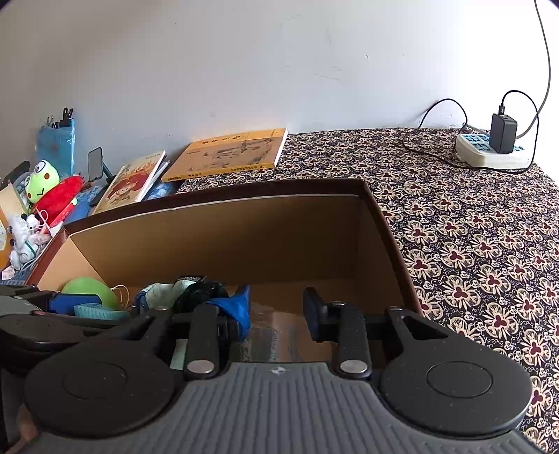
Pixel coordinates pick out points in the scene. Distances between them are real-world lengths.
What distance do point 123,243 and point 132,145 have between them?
56.6cm

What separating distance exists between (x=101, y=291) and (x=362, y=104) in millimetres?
595

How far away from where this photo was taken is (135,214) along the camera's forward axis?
23.0cm

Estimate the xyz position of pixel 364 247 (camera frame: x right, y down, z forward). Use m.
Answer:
(0.066, 0.016, 0.195)

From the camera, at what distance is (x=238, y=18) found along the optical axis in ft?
1.42

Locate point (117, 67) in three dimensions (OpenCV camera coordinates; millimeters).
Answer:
(-442, -436, 511)

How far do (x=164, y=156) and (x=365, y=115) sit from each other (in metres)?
0.50

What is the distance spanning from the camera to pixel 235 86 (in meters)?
0.54

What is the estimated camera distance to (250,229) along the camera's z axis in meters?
0.23

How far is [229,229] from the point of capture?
0.23m

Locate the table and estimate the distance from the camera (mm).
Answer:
(472,227), 270 mm

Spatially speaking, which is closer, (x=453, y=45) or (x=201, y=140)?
(x=453, y=45)

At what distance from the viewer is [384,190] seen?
0.36 metres

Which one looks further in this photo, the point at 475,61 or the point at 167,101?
the point at 167,101

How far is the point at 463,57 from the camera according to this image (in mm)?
390

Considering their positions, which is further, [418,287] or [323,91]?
[323,91]

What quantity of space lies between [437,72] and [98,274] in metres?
0.74

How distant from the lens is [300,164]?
0.47m
